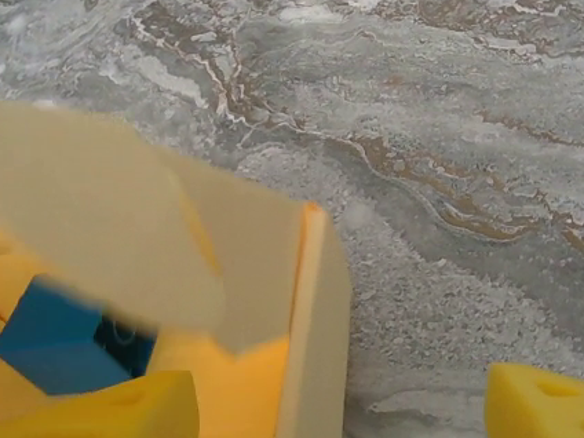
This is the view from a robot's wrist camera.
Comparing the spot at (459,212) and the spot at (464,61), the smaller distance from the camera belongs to the spot at (459,212).
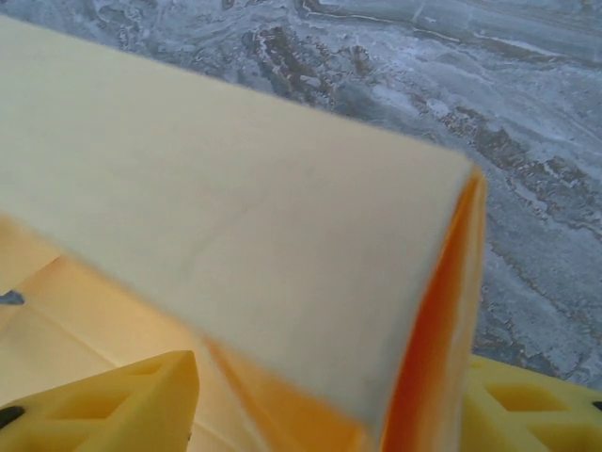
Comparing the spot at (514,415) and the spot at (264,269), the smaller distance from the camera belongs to the spot at (514,415).
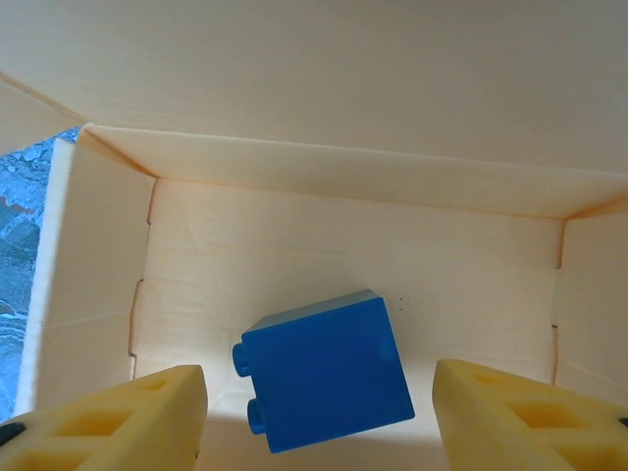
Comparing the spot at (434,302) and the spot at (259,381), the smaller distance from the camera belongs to the spot at (259,381).
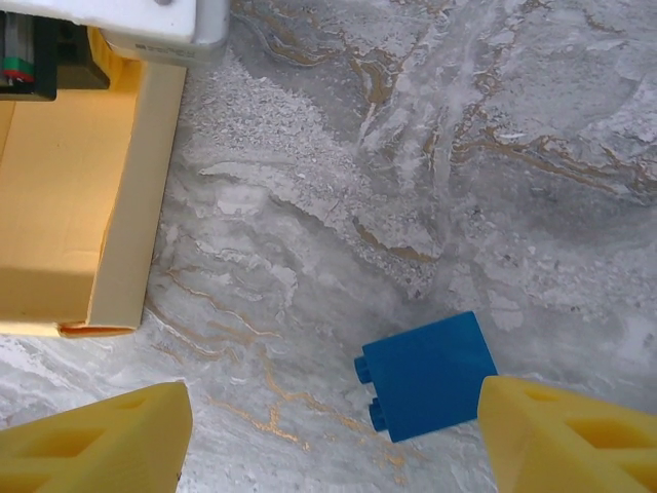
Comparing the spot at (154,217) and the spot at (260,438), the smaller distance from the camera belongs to the spot at (260,438).
